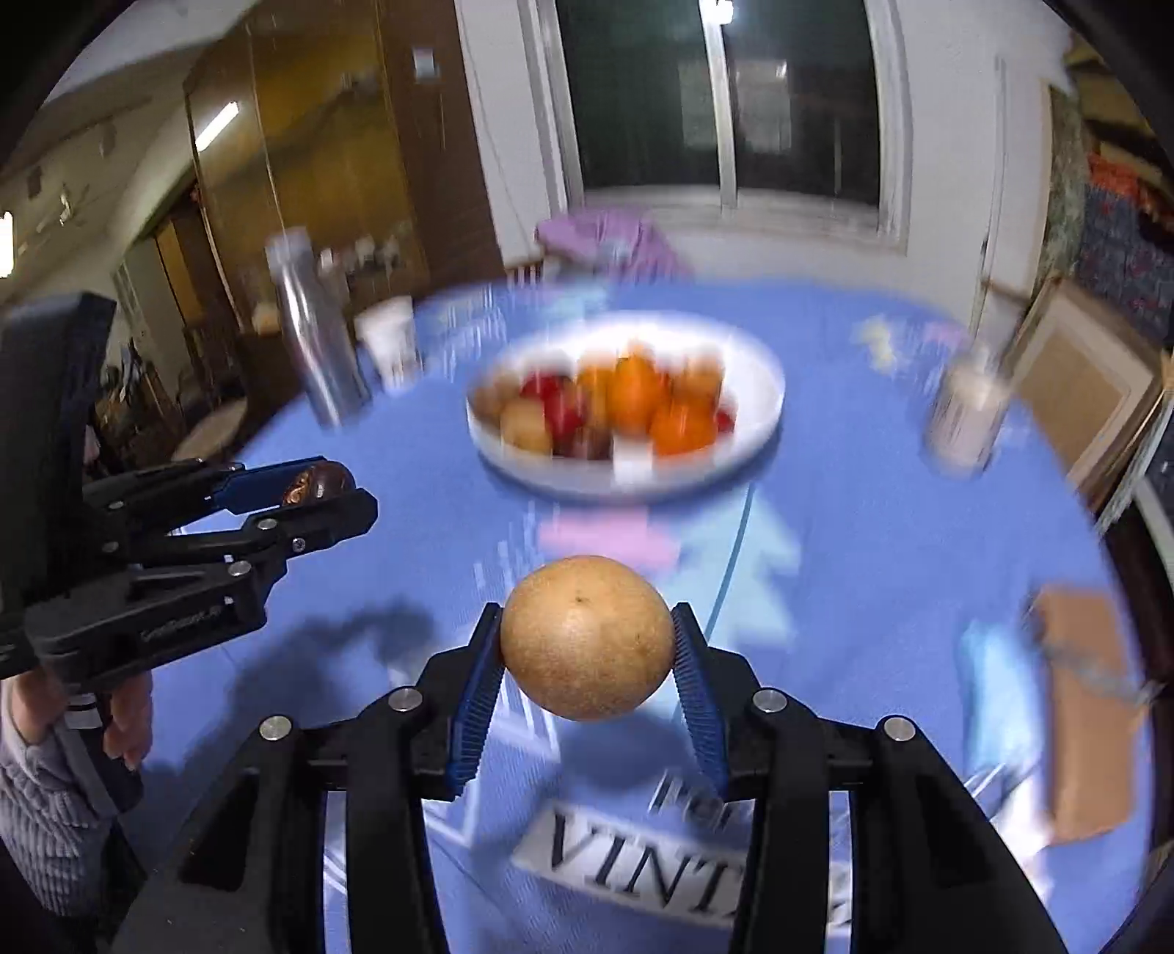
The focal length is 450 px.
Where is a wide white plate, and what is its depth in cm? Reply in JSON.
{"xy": [756, 382], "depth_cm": 35.3}
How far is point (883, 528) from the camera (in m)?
0.25
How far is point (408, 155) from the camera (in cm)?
90.1
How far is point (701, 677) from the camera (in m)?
0.09
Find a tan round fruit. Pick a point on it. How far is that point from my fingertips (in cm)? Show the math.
Where the fingertips would meet: pixel (593, 625), depth ≈ 12.9 cm
Tan round fruit: pixel (585, 624), depth ≈ 10.0 cm
Ahead = object depth − fingertip depth = 10.0 − 12.9 = -2.9 cm
Right of the fingertips ≈ -0.2 cm
Down from the fingertips ≈ -0.8 cm
Distance = √(ahead² + right² + down²) = √((-2.9)² + (-0.2)² + (-0.8)²) = 3.0 cm
